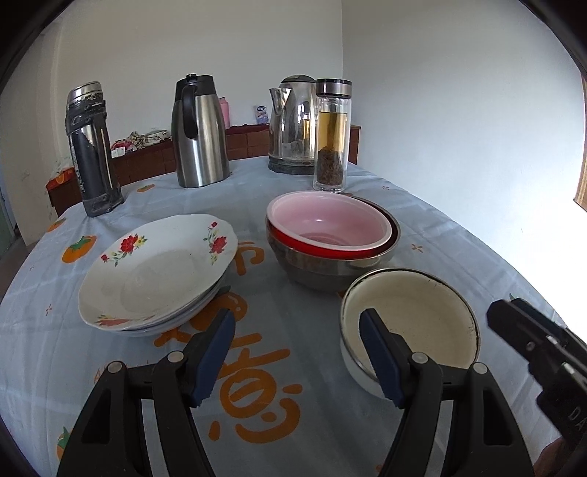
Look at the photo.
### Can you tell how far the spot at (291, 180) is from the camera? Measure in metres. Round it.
0.48 metres

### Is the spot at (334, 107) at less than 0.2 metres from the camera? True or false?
false

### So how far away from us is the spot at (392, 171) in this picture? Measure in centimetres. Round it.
188 centimetres

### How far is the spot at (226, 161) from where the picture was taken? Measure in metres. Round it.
0.49 metres

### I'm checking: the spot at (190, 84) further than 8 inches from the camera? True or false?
true

